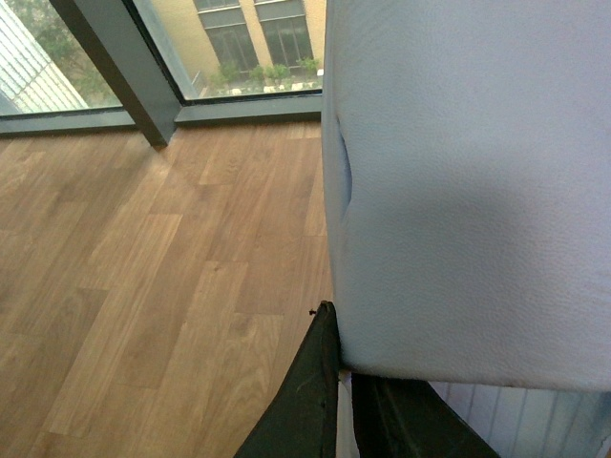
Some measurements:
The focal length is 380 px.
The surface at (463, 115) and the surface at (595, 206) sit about 2.6 cm from each other.
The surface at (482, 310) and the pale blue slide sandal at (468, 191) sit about 2.0 cm from each other.
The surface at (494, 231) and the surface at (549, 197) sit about 1.0 cm from each other.
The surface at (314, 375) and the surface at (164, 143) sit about 136.1 cm from each other.
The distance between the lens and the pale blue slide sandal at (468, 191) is 6.6 cm.
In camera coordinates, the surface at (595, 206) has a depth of 6.1 cm.
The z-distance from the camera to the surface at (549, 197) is 6.3 cm.
